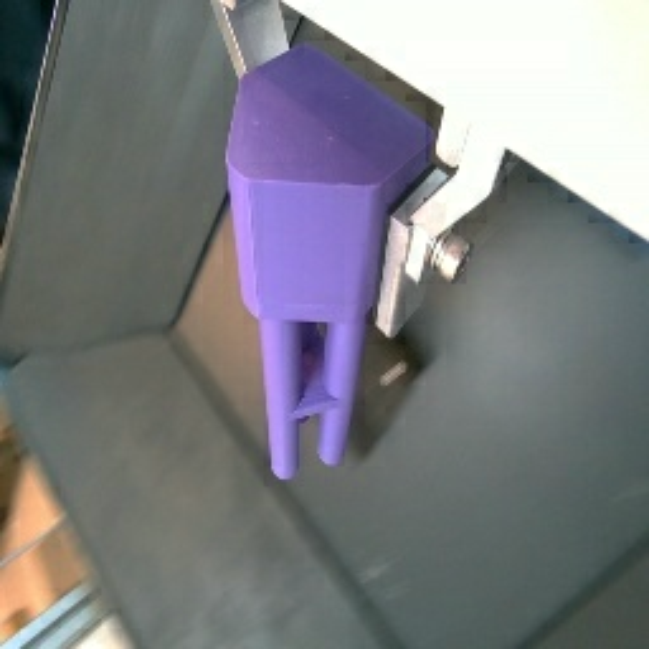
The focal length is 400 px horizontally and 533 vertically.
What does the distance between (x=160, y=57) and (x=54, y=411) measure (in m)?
0.366

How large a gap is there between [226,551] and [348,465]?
167 millimetres

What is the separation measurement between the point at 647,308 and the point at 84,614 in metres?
0.641

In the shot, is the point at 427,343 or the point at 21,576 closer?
the point at 427,343

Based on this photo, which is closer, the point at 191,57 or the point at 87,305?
the point at 191,57

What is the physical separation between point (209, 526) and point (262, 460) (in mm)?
87

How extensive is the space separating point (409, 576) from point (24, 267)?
54.3 cm

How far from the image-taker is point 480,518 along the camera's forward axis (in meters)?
0.397

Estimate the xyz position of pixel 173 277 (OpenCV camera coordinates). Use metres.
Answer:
(-0.193, -0.047, 0.531)

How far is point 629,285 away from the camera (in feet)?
1.061

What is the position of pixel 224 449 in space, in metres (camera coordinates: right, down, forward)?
(-0.121, 0.123, 0.514)

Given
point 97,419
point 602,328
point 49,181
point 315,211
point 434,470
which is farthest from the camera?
point 97,419

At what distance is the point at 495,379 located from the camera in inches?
14.88

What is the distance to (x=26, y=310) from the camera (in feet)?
1.700

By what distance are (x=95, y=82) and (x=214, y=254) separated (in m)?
0.192

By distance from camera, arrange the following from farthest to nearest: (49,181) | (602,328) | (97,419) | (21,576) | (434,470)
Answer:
(21,576) > (97,419) > (49,181) > (434,470) > (602,328)

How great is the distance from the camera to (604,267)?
1.083 feet

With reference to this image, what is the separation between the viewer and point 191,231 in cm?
50.7

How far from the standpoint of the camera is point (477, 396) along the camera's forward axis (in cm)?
38.7

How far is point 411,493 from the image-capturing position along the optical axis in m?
0.428

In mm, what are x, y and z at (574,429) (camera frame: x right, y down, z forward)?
(231, 71, 352)

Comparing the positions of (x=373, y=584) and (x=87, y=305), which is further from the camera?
(x=87, y=305)

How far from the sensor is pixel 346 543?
47.2cm
